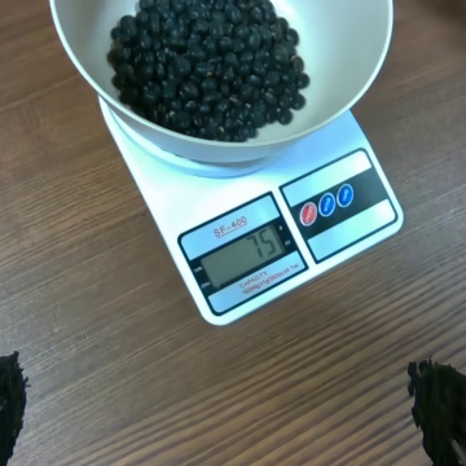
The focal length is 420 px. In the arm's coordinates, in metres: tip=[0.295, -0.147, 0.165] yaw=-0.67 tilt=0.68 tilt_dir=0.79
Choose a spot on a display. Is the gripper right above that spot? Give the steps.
Display: at (258, 247)
Going straight down, the gripper lands at: (200, 346)
Gap right in the image ≈ 0.034 m
Gap up in the image ≈ 0.060 m
Image right, in the arm's axes = (cos(yaw), sin(yaw)) = (cos(-0.67), sin(-0.67)) = (0.784, -0.621)
Image up, in the arm's axes = (-sin(yaw), cos(yaw)) = (0.621, 0.784)
Move = gap right · image right + gap up · image up = 0.034 · (0.784, -0.621) + 0.060 · (0.621, 0.784) = (0.064, 0.026) m
Goal = tip + move = (0.295, -0.147) + (0.064, 0.026) = (0.359, -0.121) m
Distance to move = √(0.064² + 0.026²) = 0.069 m
Lined up (within 0.02 m)? 0.069 ≥ 0.02, so no
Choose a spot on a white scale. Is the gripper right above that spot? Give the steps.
White scale: at (263, 221)
Going straight down, the gripper lands at: (200, 346)
Gap right in the image ≈ 0.037 m
Gap up in the image ≈ 0.077 m
Image right, in the arm's axes = (cos(yaw), sin(yaw)) = (cos(-0.67), sin(-0.67)) = (0.784, -0.621)
Image up, in the arm's axes = (-sin(yaw), cos(yaw)) = (0.621, 0.784)
Move = gap right · image right + gap up · image up = 0.037 · (0.784, -0.621) + 0.077 · (0.621, 0.784) = (0.077, 0.037) m
Goal = tip + move = (0.295, -0.147) + (0.077, 0.037) = (0.372, -0.110) m
Distance to move = √(0.077² + 0.037²) = 0.085 m
Lined up (within 0.02 m)? 0.085 ≥ 0.02, so no
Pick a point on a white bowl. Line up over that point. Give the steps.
White bowl: at (344, 26)
Going straight down, the gripper lands at: (200, 346)
Gap right in the image ≈ 0.076 m
Gap up in the image ≈ 0.183 m
Image right, in the arm's axes = (cos(yaw), sin(yaw)) = (cos(-0.67), sin(-0.67)) = (0.784, -0.621)
Image up, in the arm's axes = (-sin(yaw), cos(yaw)) = (0.621, 0.784)
Move = gap right · image right + gap up · image up = 0.076 · (0.784, -0.621) + 0.183 · (0.621, 0.784) = (0.173, 0.096) m
Goal = tip + move = (0.295, -0.147) + (0.173, 0.096) = (0.468, -0.051) m
Distance to move = √(0.173² + 0.096²) = 0.198 m
Lined up before the move (within 0.02 m)? 0.198 ≥ 0.02, so no
